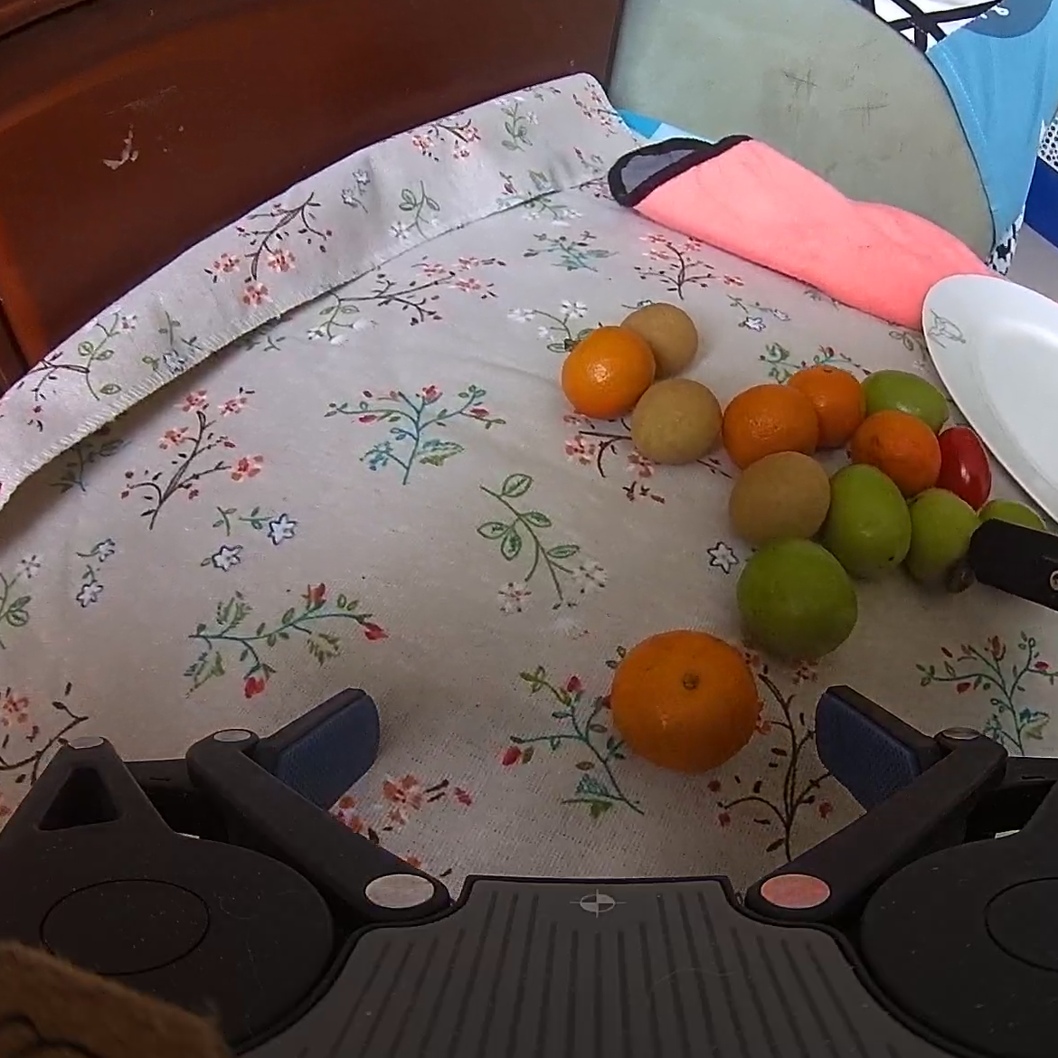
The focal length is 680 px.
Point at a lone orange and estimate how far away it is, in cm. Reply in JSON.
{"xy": [685, 699], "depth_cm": 14.3}
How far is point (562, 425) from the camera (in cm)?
22.1
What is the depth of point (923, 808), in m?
0.074
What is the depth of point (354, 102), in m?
0.259
